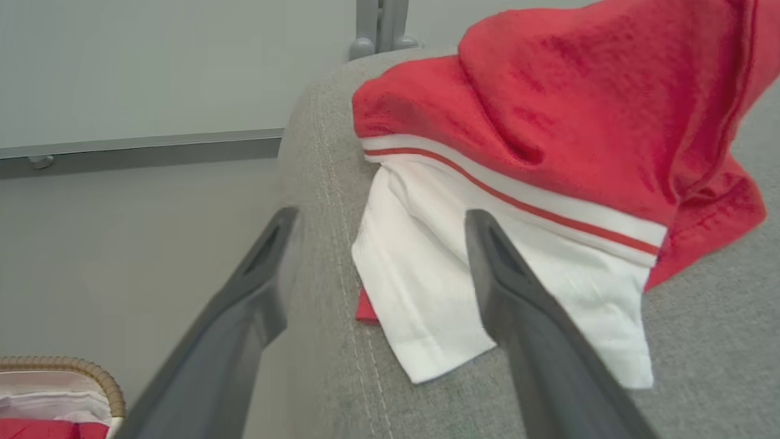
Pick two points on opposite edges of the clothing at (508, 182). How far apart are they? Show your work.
Actual span ≈ 19.4 cm
Edge pixels: (374, 182), (754, 184)
Span in pixels = √((754 − 374)² + (184 − 182)²) = 380 px
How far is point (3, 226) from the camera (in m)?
0.621
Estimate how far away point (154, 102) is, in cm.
63.3
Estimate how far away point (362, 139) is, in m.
0.240
